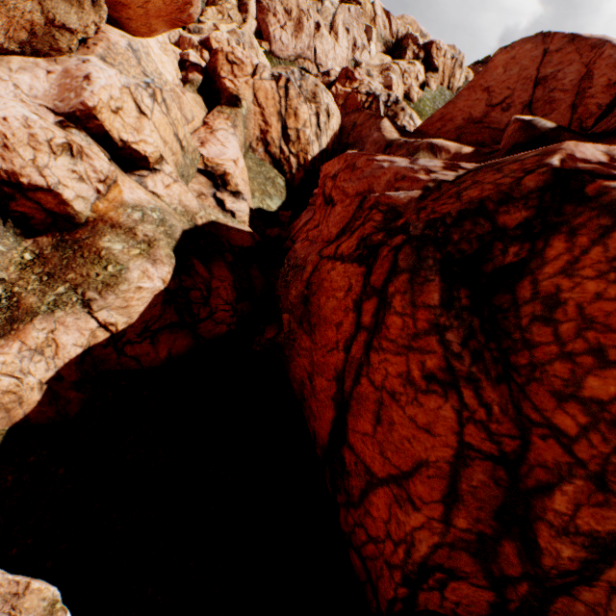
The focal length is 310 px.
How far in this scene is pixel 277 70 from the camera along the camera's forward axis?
26.0 metres

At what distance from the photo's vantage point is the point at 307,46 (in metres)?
35.5

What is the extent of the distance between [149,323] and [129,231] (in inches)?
148

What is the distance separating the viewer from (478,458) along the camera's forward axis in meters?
6.67

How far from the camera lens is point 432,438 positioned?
711cm

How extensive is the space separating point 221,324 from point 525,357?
11065 mm

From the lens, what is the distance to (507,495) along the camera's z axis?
6.36m

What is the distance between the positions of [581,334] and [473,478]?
3762 mm

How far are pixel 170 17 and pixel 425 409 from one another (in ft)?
71.6

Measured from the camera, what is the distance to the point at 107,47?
42.8 feet

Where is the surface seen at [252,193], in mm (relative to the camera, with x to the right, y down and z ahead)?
(-4009, -8263, 22312)

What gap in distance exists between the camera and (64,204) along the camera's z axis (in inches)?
446

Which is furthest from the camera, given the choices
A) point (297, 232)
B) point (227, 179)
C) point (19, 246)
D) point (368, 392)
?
point (227, 179)

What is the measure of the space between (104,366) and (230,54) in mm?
26239

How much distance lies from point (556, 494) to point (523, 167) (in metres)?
7.29

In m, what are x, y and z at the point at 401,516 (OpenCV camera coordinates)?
(2.35, 5.21, 7.71)

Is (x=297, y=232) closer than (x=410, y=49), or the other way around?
(x=297, y=232)

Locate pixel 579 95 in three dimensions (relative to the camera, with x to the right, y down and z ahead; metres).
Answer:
(19.23, -15.01, 21.78)

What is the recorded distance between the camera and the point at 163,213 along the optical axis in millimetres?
13430

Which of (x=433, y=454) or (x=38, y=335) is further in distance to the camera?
(x=38, y=335)

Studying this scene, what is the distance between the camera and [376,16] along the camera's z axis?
49.5m

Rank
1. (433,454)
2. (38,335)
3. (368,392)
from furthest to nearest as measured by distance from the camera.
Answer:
(38,335), (368,392), (433,454)

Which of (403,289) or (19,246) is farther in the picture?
(19,246)
